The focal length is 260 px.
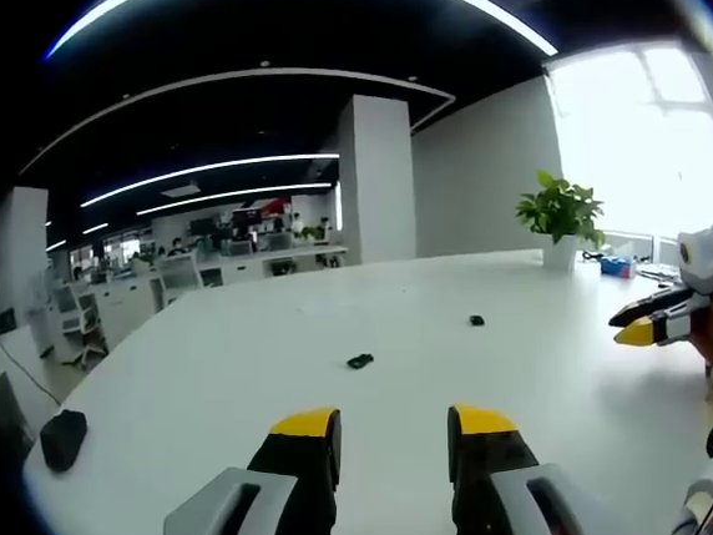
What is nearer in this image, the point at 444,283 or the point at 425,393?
the point at 425,393

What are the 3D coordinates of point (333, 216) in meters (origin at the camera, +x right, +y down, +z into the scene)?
(-0.478, -1.037, 5.311)

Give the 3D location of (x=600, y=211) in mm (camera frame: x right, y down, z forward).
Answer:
(882, -234, 647)

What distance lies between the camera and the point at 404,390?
0.765 feet

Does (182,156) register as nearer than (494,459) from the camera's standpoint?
No

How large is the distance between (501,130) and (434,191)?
122.4cm

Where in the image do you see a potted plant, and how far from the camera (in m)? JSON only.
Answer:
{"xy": [559, 217], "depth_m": 0.680}

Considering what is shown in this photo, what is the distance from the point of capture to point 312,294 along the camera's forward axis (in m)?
0.670

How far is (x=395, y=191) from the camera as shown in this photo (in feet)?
8.596

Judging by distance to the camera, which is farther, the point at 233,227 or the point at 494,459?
the point at 233,227

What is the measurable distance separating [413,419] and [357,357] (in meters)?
0.127

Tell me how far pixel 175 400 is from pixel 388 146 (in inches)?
108.03

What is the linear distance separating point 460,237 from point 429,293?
99.74 inches

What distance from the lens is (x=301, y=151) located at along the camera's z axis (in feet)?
13.871

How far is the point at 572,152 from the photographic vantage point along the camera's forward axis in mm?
1564

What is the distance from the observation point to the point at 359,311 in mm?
499

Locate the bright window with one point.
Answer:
(648,136)

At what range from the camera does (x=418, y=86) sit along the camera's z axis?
2256mm

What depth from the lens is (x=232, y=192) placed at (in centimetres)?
490.5

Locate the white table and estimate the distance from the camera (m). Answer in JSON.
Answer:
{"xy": [224, 373], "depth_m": 0.287}
